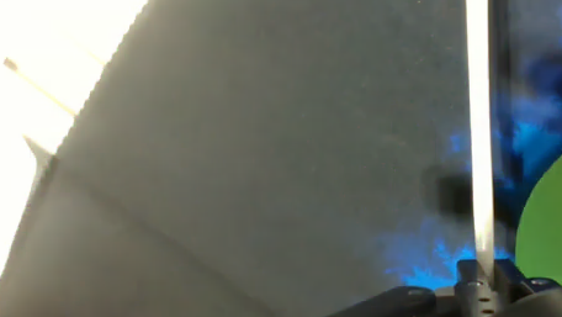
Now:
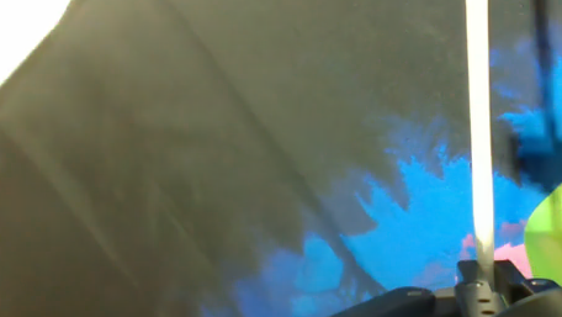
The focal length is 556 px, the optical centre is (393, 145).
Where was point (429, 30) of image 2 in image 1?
[387, 138]
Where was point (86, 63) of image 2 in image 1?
[43, 297]
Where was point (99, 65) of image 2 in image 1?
[57, 295]
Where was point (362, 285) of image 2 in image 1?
out of view
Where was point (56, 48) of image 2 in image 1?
[6, 293]
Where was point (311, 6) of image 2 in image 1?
[265, 156]
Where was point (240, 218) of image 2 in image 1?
out of view
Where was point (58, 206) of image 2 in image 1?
out of view
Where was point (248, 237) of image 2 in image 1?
out of view
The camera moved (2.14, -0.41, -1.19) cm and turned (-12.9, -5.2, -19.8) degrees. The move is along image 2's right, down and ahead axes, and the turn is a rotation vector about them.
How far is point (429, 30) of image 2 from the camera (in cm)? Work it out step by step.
Match in image 1: (387, 138)
Lens distortion: small
With the camera's turn undone = (387, 138) rotated by (12.9, 5.2, 19.8) degrees = (462, 20)
Disparity in x = 462 - 429 = 33 px
Pixels from centre = 462 - 393 = 69 px
Depth = (focal length × move right - pixels from centre × move ahead) / disparity = (556 × 2.14 - 69 × (-1.19)) / 33 = (1189.84 - (-82.11)) / 33 = 1271.95 / 33 = 38.5 cm
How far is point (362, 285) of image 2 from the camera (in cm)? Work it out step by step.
Match in image 1: out of view, so can't triangulate
Depth by eye ≈ 46.2 cm
